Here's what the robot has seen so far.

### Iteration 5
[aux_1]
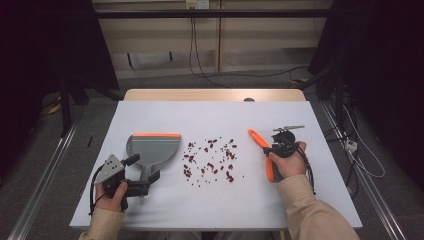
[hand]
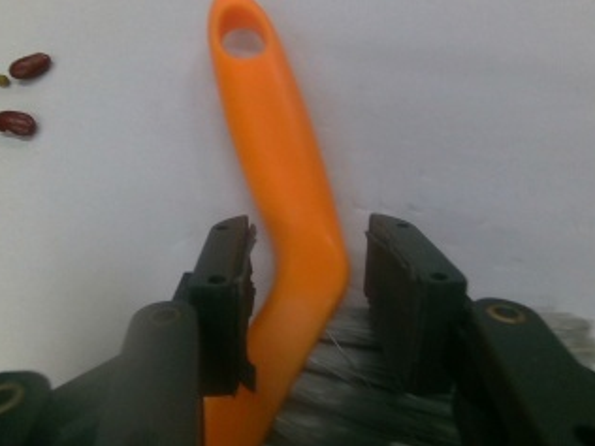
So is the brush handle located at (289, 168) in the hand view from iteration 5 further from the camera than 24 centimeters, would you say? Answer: no
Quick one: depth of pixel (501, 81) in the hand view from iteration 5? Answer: roughly 14.2 centimeters

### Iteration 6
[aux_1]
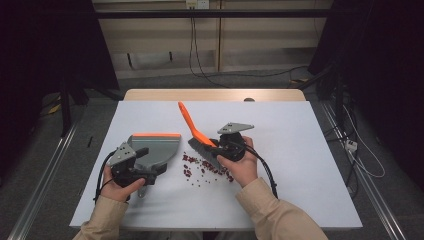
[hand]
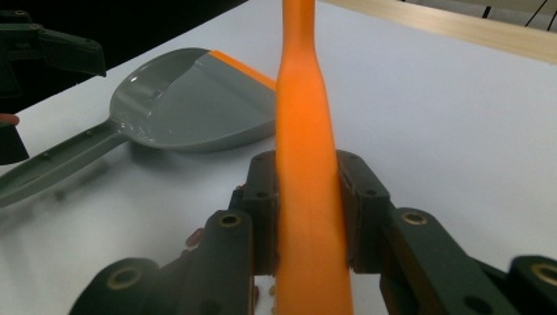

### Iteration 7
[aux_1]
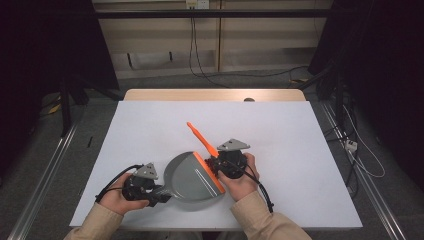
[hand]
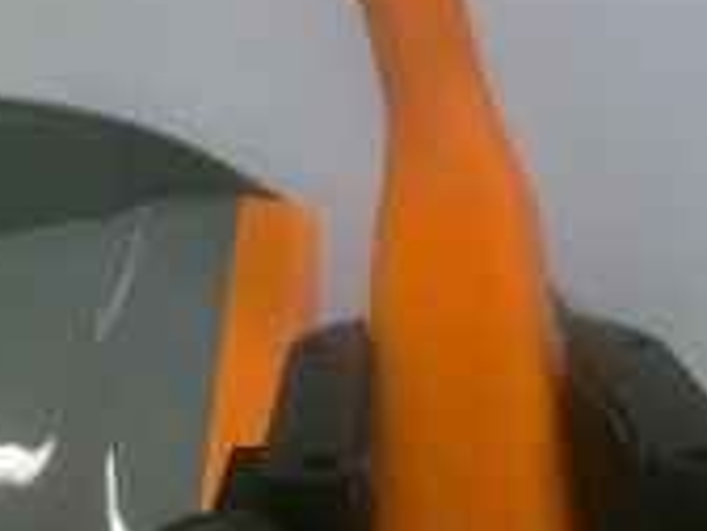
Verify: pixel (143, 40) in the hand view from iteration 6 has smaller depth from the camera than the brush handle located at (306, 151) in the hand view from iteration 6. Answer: no
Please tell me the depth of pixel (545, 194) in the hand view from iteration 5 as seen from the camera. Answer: roughly 12.7 centimeters
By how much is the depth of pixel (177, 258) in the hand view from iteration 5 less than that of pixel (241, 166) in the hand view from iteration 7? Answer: 9.3 centimeters
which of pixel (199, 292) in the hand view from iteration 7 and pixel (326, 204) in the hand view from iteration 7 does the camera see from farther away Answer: pixel (326, 204) in the hand view from iteration 7
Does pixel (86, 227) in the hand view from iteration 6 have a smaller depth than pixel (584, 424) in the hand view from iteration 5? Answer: no
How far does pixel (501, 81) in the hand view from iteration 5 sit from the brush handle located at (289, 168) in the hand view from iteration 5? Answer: roughly 9.1 centimeters
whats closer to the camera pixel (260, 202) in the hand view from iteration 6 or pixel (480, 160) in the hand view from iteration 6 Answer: pixel (260, 202) in the hand view from iteration 6
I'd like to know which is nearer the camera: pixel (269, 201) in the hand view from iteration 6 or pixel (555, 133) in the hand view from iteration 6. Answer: pixel (269, 201) in the hand view from iteration 6
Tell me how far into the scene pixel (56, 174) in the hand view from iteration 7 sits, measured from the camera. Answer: roughly 18.0 centimeters
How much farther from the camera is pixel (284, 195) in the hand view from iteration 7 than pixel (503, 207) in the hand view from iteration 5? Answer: 8.2 centimeters
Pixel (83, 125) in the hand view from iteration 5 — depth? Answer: roughly 13.9 centimeters
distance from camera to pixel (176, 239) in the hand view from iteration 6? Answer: roughly 20.0 centimeters
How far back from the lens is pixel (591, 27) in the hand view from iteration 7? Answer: roughly 24.5 centimeters
